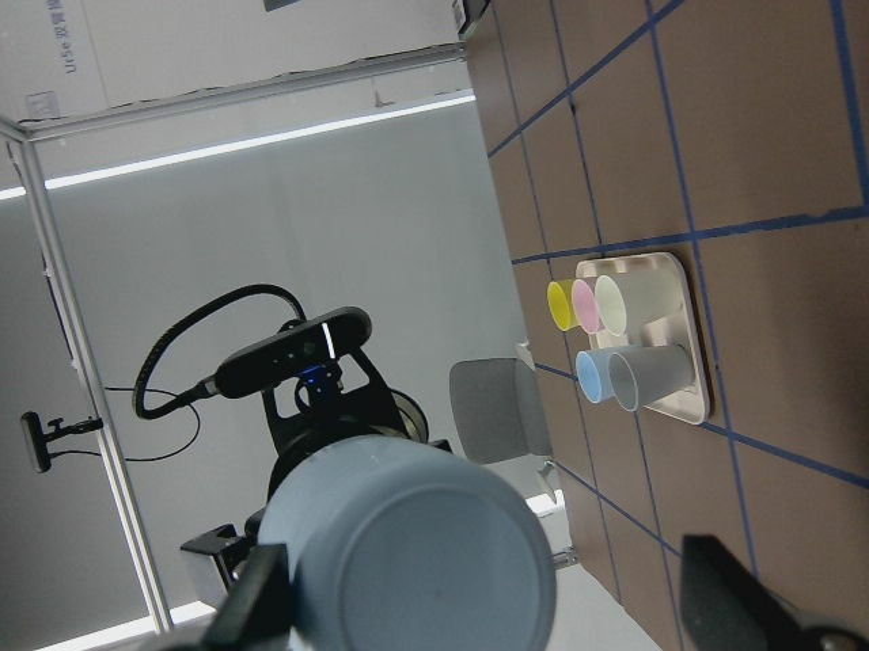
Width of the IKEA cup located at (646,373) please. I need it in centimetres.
6.7 centimetres

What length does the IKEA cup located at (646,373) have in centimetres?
10.2 centimetres

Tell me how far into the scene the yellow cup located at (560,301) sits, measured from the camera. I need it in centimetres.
95.3 centimetres

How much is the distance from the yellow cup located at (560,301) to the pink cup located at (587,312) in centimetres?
9.9 centimetres

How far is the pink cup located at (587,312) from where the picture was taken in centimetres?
85.8 centimetres

